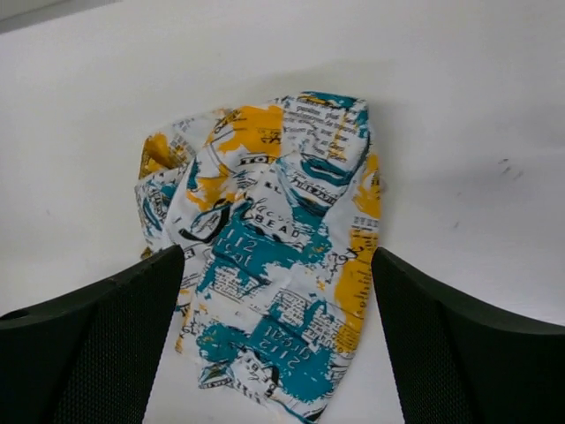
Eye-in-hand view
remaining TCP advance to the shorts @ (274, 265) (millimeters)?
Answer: Roughly 126 mm.
